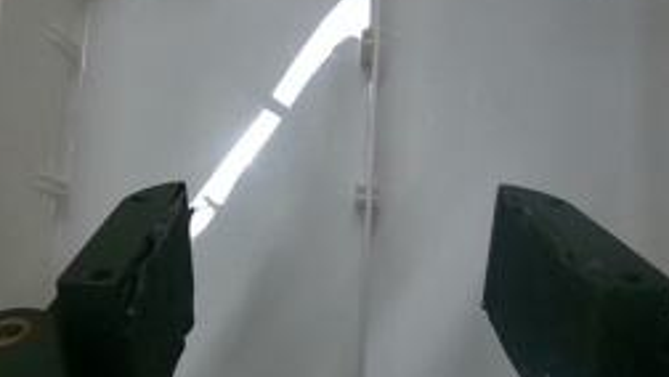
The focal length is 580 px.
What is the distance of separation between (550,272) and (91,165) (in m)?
0.12

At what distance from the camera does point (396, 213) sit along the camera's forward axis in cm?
14.7

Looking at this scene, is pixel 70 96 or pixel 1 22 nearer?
pixel 1 22

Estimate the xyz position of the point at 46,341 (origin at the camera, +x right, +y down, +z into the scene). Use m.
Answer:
(-0.036, 0.019, 0.068)

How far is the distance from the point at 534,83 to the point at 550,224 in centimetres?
7.2

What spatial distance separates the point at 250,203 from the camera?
147 mm

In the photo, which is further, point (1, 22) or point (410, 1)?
point (410, 1)

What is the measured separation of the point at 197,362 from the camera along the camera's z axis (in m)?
0.14

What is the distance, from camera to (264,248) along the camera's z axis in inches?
5.72

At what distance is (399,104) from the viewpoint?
0.499 ft

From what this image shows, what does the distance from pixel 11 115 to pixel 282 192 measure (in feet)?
0.22

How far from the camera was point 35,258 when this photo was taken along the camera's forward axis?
0.14 metres

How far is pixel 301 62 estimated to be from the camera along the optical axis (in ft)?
0.51

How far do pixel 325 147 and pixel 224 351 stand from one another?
0.06 metres

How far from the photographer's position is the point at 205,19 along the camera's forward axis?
6.17 inches

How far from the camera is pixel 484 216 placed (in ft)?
0.48

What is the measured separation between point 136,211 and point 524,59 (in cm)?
10.9

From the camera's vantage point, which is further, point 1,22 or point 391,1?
point 391,1

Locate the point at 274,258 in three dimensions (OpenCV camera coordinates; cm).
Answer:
(-1.5, 1.8, 14.5)

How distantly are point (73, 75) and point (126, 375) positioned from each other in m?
0.11

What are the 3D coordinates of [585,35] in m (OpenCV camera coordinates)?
(0.065, -0.039, 0.155)
